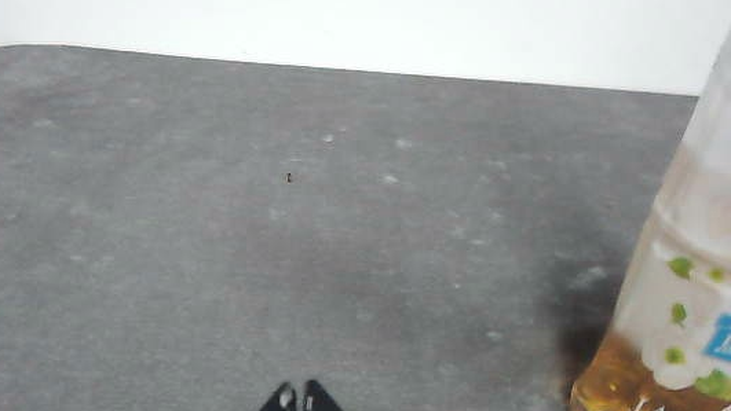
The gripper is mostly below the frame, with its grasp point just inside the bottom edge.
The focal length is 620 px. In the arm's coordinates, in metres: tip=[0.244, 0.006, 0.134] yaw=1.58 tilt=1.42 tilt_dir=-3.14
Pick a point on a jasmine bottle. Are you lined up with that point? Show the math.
Jasmine bottle: at (677, 333)
Spot straight below the gripper: below the image
Offset right in the image ≈ 0.125 m
Offset up in the image ≈ 0.075 m
Image right, in the arm's axes = (cos(yaw), sin(yaw)) = (cos(1.58), sin(1.58)) = (-0.009, 1.000)
Image up, in the arm's axes = (-sin(yaw), cos(yaw)) = (-1.000, -0.009)
Move = offset right · image right + offset up · image up = 0.125 · (-0.009, 1.000) + 0.075 · (-1.000, -0.009) = (-0.076, 0.124) m
New position = tip + move = (0.244, 0.006) + (-0.076, 0.124) = (0.168, 0.130) m
Distance to move = √((-0.076)² + 0.124²) = 0.145 m
Lined up (within 0.02 m)? 0.145 ≥ 0.02, so no
